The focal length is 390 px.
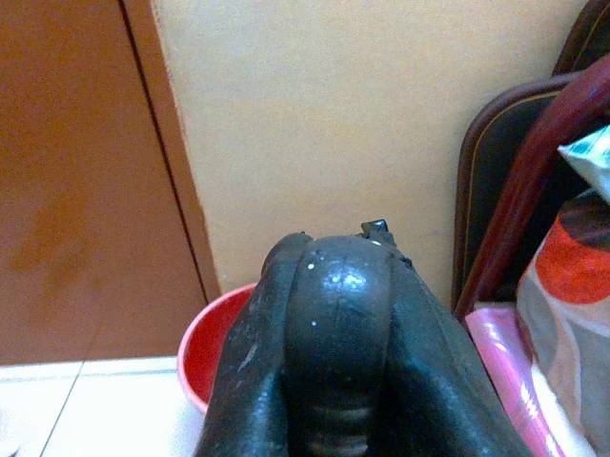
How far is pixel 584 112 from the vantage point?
1.398ft

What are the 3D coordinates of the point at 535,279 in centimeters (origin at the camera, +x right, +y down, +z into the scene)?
(29.5, 7.5, 51.2)

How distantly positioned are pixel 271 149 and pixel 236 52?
5.60 inches

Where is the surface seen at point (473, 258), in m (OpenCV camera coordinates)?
(0.269, 0.059, 0.642)

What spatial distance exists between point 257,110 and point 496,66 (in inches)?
12.71

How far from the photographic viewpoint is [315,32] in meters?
0.49

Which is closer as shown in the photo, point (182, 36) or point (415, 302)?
point (415, 302)

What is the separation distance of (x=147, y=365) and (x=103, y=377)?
0.10 metres

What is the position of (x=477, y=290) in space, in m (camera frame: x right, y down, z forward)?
(0.267, 0.108, 0.618)

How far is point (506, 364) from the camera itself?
53.0 cm

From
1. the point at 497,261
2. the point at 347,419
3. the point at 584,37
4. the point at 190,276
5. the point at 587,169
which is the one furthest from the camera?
the point at 190,276

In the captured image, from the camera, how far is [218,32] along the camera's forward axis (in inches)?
19.28

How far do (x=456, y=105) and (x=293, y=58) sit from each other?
23.4 centimetres

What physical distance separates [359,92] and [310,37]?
98 mm

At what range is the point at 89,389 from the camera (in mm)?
882

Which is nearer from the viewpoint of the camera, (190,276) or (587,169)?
(587,169)

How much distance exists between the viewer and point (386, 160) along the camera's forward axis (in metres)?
0.60

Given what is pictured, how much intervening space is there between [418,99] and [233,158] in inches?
11.12

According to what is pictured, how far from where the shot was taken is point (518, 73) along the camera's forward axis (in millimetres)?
524

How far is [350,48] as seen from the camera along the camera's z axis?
0.50 metres

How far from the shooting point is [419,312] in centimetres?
6.4

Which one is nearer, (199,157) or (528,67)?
(528,67)

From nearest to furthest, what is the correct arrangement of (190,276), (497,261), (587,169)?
(587,169) < (497,261) < (190,276)
